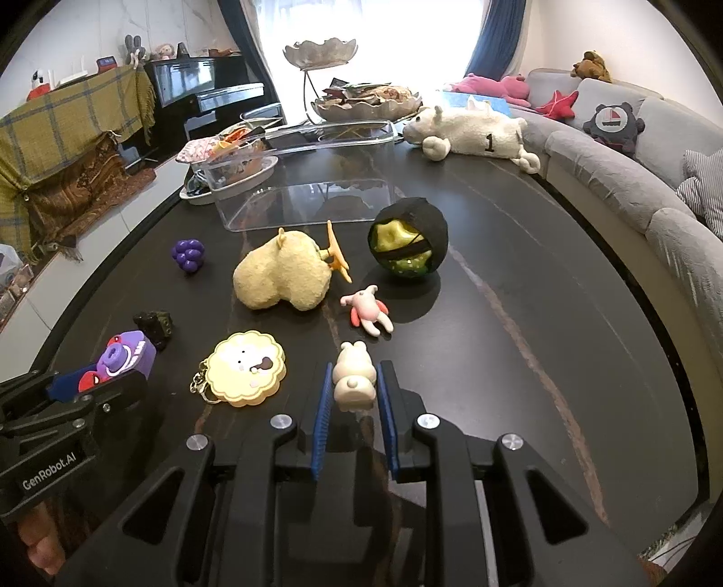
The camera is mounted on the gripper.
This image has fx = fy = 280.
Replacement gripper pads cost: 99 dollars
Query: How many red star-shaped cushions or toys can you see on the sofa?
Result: There is one red star-shaped item on the sofa.
Query: What's the straight distance from the white plush at column 475, row 130 over to pixel column 540, row 134? Answer in a sentence.
Result: Measured point to point, the white plush at column 475, row 130 and pixel column 540, row 134 are 918 millimeters apart.
Query: Is pixel column 163, row 202 more than 2000 millimeters from where the picture was taken? Return a boolean.
Result: false
Query: How much distance separates the camera from the white plush at column 475, row 130? Answer in a sentence.
Result: From where the picture was taken, the white plush at column 475, row 130 is about 444 millimeters away.
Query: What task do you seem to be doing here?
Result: I seem to be picking up small toys from a dark table with a gripper.
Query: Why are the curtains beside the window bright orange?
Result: They aren't orange; they're dark blue.
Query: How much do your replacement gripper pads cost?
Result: The replacement gripper pads cost 99 dollars.
Query: between pixel column 466, row 334 and the table at column 520, row 280 which is further from camera
Answer in a sentence.
Result: Of pixel column 466, row 334 and the table at column 520, row 280, the more distant from the viewpoint is the table at column 520, row 280.
